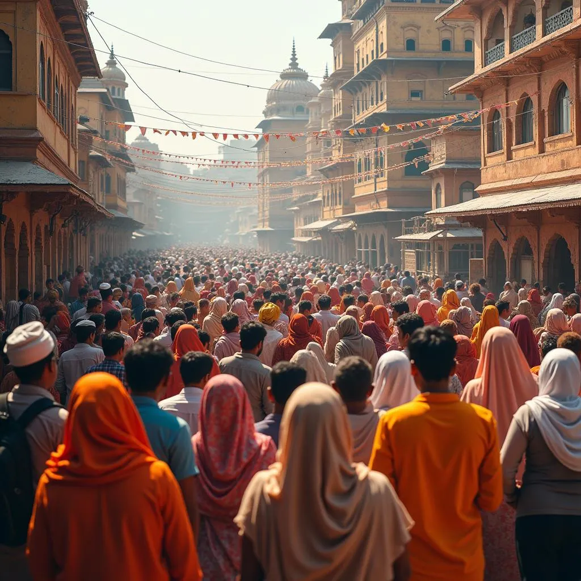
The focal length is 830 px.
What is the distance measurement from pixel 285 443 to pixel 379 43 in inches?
1615

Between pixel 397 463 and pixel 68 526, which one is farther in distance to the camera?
pixel 397 463

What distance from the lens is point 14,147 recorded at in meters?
16.7

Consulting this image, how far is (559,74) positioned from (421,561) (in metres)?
18.6

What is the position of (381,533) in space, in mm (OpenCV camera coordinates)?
(323, 863, 2943)

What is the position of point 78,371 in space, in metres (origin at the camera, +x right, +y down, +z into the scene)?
(-1.84, 0.71, 7.20)

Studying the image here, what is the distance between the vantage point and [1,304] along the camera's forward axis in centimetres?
1440

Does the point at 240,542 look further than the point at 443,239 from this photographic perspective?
No

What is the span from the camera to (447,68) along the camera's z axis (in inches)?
1581

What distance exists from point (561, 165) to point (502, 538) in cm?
1697

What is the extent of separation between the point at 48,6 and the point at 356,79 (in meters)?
27.2

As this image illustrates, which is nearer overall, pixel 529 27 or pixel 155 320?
pixel 155 320

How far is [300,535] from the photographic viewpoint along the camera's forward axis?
9.47 feet

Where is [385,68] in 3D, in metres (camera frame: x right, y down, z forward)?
(4.59, -10.73, 40.06)

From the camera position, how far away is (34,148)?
16.7m

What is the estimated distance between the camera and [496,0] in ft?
78.0

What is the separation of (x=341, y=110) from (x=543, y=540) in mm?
50035

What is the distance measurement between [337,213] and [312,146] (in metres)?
18.5

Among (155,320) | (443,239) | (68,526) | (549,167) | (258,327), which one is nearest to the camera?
(68,526)

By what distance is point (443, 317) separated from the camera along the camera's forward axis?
1243cm

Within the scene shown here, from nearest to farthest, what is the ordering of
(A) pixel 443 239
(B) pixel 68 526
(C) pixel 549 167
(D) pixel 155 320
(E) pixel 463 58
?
1. (B) pixel 68 526
2. (D) pixel 155 320
3. (C) pixel 549 167
4. (A) pixel 443 239
5. (E) pixel 463 58

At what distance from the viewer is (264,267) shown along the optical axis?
109 feet

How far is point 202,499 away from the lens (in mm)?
3770
